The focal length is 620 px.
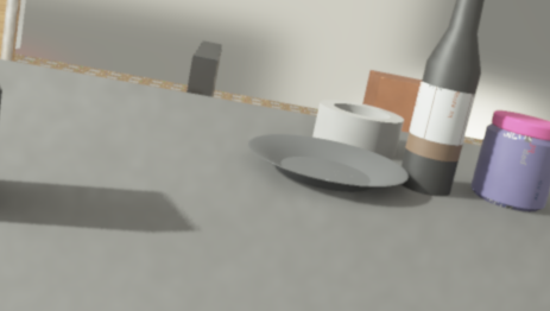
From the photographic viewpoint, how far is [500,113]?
665mm

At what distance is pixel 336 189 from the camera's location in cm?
60.4

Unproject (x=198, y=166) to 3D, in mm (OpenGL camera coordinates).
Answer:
(-71, -10, -604)

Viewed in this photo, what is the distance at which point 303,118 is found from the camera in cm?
93.1

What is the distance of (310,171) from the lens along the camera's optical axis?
64.4 cm

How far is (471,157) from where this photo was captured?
888 millimetres

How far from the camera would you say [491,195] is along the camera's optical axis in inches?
26.05

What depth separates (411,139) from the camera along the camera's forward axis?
659 millimetres

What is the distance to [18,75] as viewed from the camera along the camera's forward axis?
0.842 meters

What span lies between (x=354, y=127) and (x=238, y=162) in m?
0.180

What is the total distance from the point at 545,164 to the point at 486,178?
0.213 ft

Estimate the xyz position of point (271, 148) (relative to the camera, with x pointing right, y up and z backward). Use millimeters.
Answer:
(-3, 7, -674)

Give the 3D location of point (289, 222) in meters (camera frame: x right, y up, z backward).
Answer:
(0.012, -0.054, -0.504)

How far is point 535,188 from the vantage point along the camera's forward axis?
64.6 centimetres
